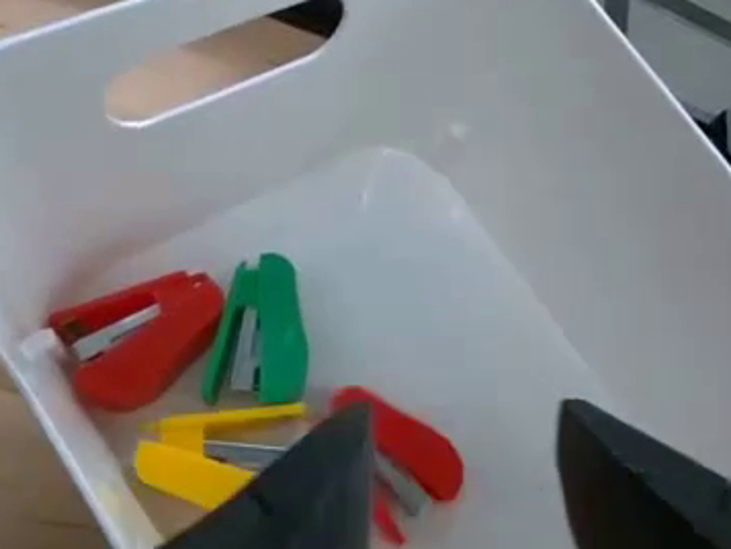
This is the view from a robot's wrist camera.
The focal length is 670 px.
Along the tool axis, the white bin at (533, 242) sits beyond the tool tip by 10.0cm.
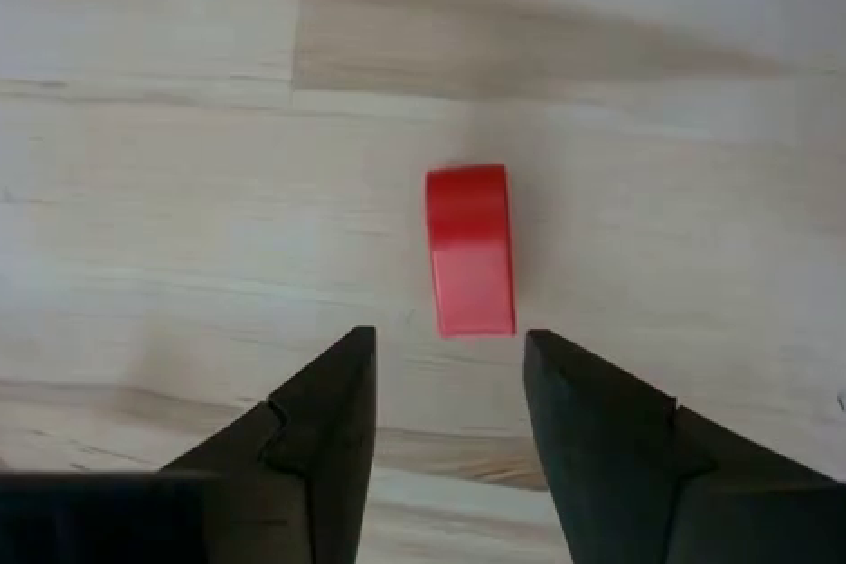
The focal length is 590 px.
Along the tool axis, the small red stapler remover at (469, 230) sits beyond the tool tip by 2.4cm.
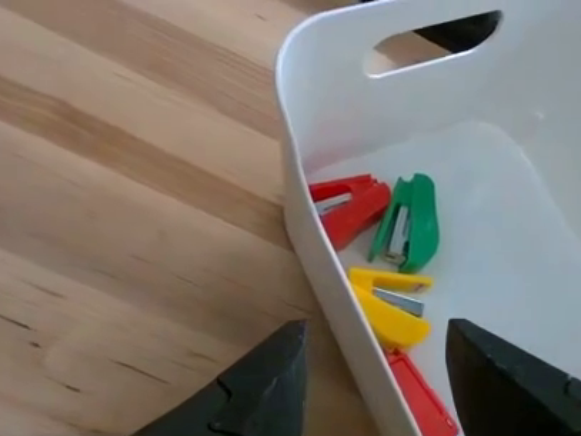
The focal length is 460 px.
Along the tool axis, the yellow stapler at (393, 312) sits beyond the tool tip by 5.7cm.
